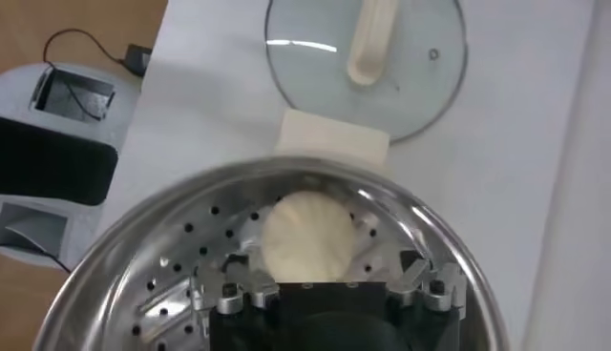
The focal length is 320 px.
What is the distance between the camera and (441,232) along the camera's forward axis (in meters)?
0.24

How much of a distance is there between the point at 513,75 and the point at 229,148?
405 mm

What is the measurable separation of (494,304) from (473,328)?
0.079 ft

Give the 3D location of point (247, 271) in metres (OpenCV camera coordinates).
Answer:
(-0.033, 0.049, 0.167)

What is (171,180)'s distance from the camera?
1.311 feet

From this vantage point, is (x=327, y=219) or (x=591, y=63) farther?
(x=591, y=63)

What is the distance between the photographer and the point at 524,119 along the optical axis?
43.9cm

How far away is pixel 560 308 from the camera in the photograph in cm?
40.3

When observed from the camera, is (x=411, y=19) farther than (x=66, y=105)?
No

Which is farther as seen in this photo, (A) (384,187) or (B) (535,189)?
(B) (535,189)

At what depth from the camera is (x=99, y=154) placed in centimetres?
84.7

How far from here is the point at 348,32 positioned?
42.9cm

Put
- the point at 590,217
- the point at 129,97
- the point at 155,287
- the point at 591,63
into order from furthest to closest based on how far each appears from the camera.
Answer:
the point at 129,97 > the point at 591,63 > the point at 590,217 > the point at 155,287

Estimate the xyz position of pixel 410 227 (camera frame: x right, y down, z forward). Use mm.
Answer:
(81, 39, 253)

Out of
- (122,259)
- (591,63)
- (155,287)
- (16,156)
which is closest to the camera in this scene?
(122,259)

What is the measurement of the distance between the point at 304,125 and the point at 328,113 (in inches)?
5.93

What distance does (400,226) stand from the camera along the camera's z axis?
10.16 inches

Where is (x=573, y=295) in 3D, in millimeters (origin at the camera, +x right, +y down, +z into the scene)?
(330, 145, 393)

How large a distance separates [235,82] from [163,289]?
0.27 m

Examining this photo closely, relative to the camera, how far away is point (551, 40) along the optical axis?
0.45m

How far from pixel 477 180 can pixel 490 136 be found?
6.4 cm

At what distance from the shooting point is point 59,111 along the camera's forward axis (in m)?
0.91

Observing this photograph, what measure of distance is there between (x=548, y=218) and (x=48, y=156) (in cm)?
100.3
